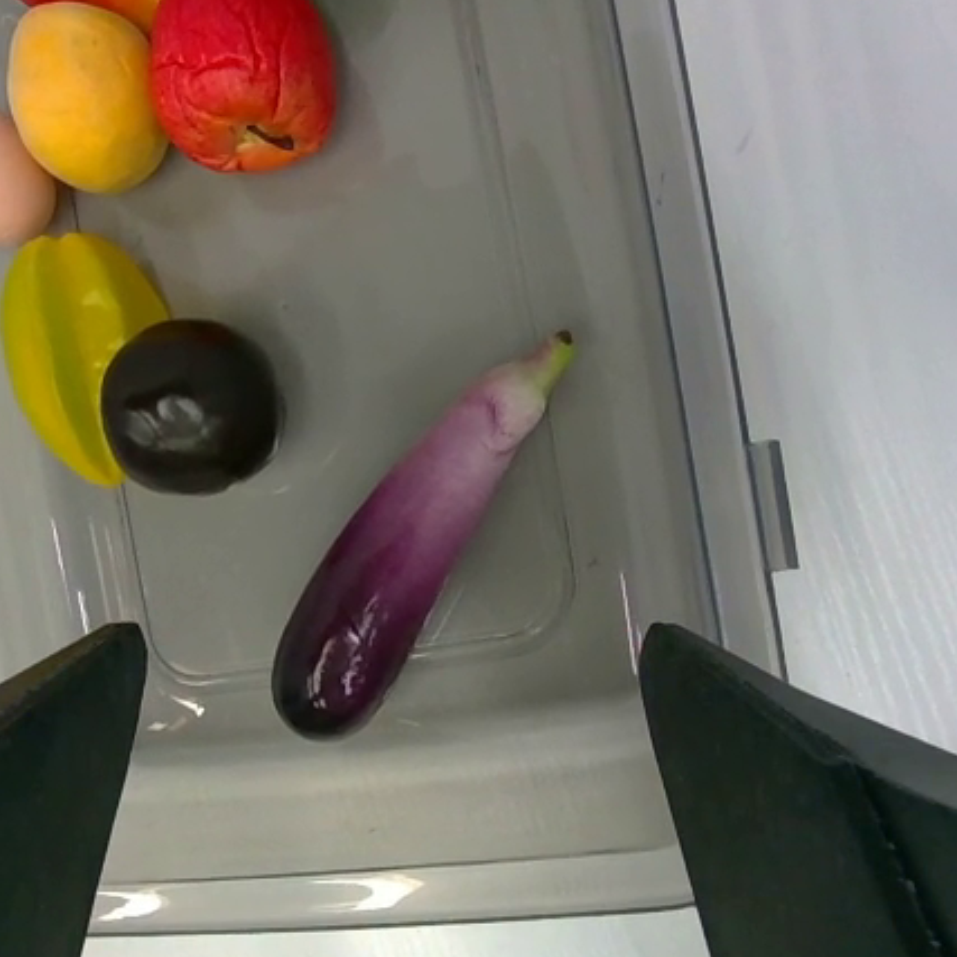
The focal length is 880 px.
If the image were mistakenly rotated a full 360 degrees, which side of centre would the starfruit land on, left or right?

Left

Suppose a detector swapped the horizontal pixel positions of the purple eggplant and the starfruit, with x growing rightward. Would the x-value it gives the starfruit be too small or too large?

Too large

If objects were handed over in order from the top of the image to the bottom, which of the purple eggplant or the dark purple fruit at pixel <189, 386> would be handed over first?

The dark purple fruit

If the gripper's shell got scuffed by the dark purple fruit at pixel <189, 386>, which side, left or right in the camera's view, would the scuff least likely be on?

Right

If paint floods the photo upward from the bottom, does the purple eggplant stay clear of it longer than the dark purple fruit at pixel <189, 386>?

No

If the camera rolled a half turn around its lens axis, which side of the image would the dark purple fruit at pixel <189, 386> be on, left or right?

Right

